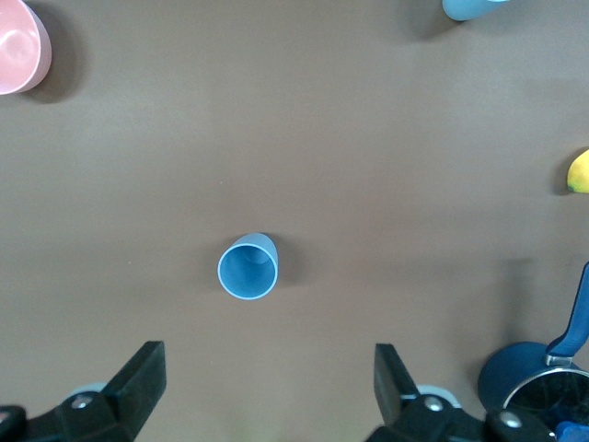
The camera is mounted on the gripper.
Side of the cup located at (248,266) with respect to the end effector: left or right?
left

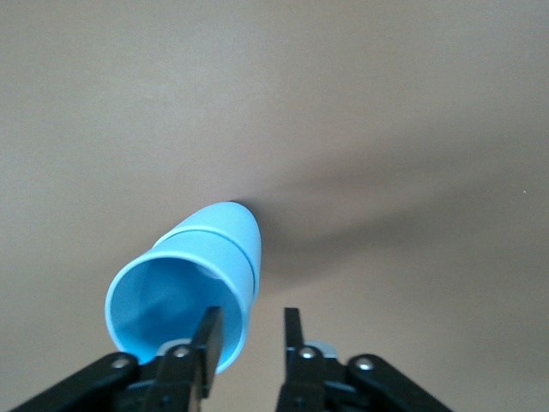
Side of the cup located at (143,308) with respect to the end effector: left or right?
left

